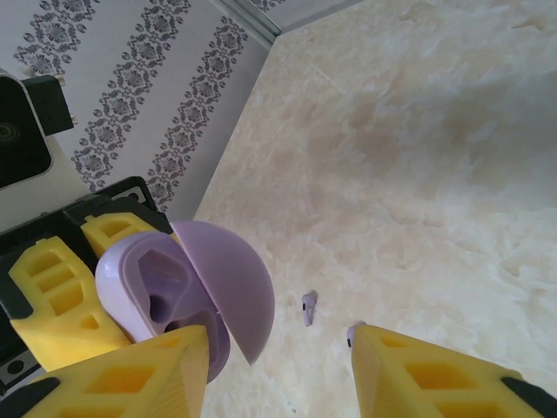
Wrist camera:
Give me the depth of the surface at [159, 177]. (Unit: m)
0.718 meters
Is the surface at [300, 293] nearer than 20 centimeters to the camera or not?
No
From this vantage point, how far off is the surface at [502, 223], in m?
0.256 meters
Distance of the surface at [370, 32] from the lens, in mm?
473 millimeters
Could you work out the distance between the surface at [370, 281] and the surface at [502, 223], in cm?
12.2 centimeters
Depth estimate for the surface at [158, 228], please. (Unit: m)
0.140 meters
